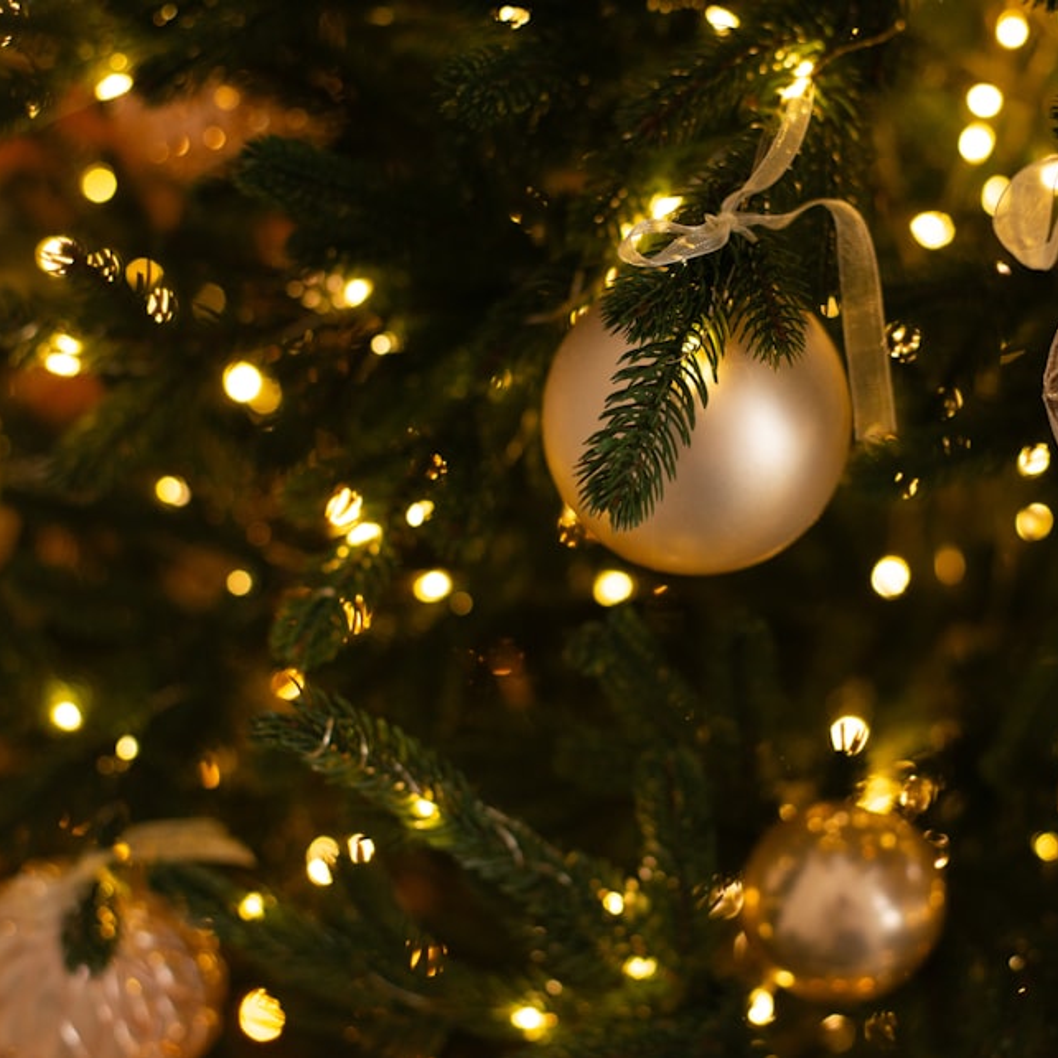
**Is the ribbon bow located at column 847, row 262 small enough across to fit a 20 centimetres opening?**
yes

**For my lab report, what is the width of the white bauble located at column 725, row 454? [centimeters] Reply in plain English.**
Somewhere near 7.8 centimetres.

**Between the ribbon bow located at column 847, row 262 and the white bauble located at column 725, row 454, what's the distance? [centimeters] Reply in plain English.**
I get 6.0 centimetres.

